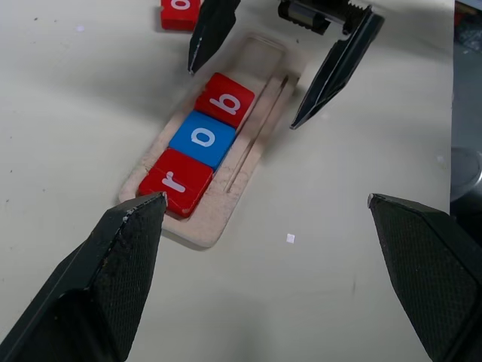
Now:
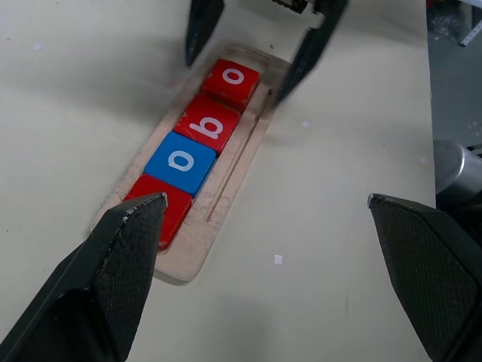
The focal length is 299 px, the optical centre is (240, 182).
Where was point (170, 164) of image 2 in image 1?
[193, 140]
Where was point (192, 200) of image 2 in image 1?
[213, 174]
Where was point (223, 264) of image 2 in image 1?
[241, 233]
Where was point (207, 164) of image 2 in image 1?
[227, 141]
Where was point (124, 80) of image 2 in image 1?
[150, 64]
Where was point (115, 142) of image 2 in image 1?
[142, 120]
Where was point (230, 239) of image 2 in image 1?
[248, 211]
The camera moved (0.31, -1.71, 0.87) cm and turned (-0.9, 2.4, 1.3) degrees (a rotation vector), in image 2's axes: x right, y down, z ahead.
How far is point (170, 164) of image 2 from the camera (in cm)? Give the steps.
Same point in image 1: (193, 140)
Lens distortion: small
Corrected for the turn = (193, 140) rotated by (0.9, -2.4, -1.3) degrees = (179, 136)
Parallax in y = 136 - 164 = -28 px
Pixels from centre = 136 - 182 = -46 px
Depth = (focal length × move down - pixels from centre × move ahead) / parallax = (299 × (-1.71) - (-46) × 0.87) / (-28) = (-511.29 - (-40.02)) / (-28) = -471.27 / (-28) = 16.8 cm
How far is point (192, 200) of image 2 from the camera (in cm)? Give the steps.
Same point in image 1: (213, 174)
Lens distortion: small
Corrected for the turn = (213, 174) rotated by (0.9, -2.4, -1.3) degrees = (200, 170)
Parallax in y = 170 - 200 = -30 px
Pixels from centre = 170 - 182 = -12 px
Depth = (focal length × move down - pixels from centre × move ahead) / parallax = (299 × (-1.71) - (-12) × 0.87) / (-30) = (-511.29 - (-10.44)) / (-30) = -500.85 / (-30) = 16.7 cm
